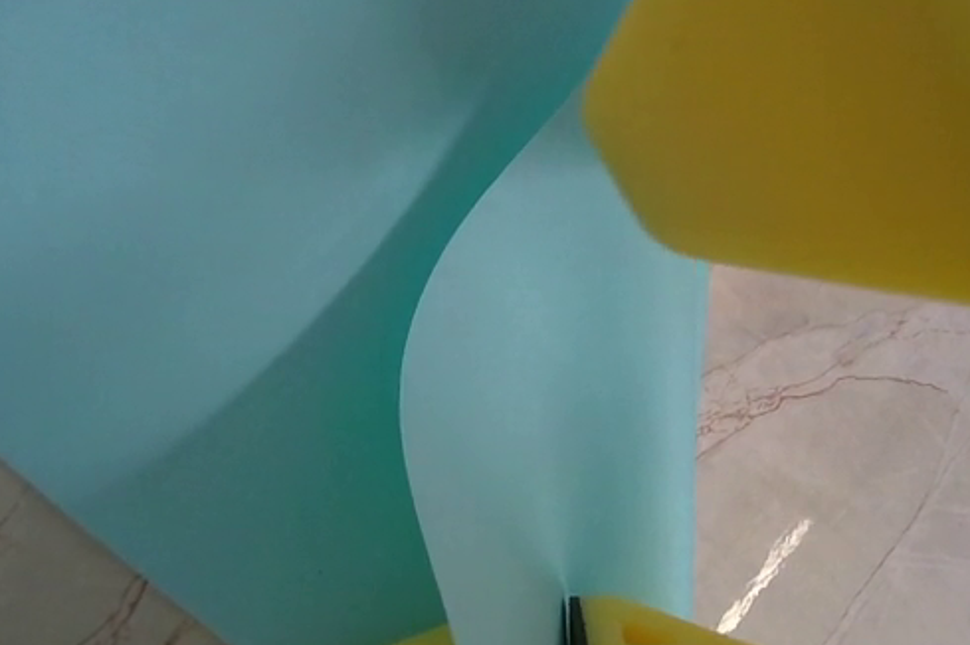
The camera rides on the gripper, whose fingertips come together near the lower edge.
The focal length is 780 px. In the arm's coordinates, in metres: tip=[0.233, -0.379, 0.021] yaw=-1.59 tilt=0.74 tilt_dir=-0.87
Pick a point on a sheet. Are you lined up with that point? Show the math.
Sheet: at (234, 161)
Going straight down, the gripper lands at: (548, 625)
Offset right in the image ≈ -0.037 m
Offset up in the image ≈ 0.052 m
Image right, in the arm's axes = (cos(yaw), sin(yaw)) = (cos(-1.59), sin(-1.59)) = (-0.019, -1.000)
Image up, in the arm's axes = (-sin(yaw), cos(yaw)) = (1.000, -0.019)
Move = offset right · image right + offset up · image up = -0.037 · (-0.019, -1.000) + 0.052 · (1.000, -0.019) = (0.053, 0.036) m
Target = tip + move = (0.233, -0.379) + (0.053, 0.036) = (0.286, -0.343) m
Distance to move = √(0.053² + 0.036²) = 0.064 m
Lined up (within 0.02 m)? 0.064 ≥ 0.02, so no
